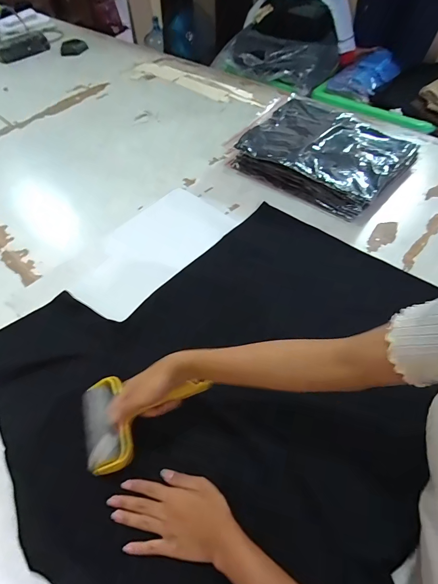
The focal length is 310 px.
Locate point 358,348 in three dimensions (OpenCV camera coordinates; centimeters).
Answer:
(15.0, 6.0, 33.8)

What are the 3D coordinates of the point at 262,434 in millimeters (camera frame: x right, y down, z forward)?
(61, 199, 440)

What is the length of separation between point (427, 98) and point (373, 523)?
200.8 centimetres

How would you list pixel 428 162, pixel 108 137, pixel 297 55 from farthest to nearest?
pixel 297 55 > pixel 108 137 > pixel 428 162

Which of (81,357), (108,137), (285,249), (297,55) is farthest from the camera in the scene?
(297,55)

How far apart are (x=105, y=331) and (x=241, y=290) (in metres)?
0.25

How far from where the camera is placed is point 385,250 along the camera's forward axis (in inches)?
24.91

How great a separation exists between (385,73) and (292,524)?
281.1 cm

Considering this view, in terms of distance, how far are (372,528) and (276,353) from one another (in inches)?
9.25

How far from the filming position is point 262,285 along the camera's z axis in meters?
0.60

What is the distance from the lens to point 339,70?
6.477 feet

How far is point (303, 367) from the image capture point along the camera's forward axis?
0.36 meters

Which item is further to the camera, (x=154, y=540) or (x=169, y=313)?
(x=169, y=313)

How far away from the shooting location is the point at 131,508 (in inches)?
15.27

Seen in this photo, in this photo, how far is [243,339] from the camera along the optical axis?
0.58 metres

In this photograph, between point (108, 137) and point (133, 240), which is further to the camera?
point (108, 137)

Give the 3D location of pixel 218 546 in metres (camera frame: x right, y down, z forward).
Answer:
(-0.001, 0.277, 0.342)

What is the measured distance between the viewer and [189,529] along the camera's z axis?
36.1 cm

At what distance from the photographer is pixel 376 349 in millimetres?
325

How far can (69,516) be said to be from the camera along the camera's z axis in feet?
1.25

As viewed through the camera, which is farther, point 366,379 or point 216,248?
point 216,248

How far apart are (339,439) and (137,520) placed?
276mm

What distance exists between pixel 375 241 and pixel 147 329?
19.18 inches
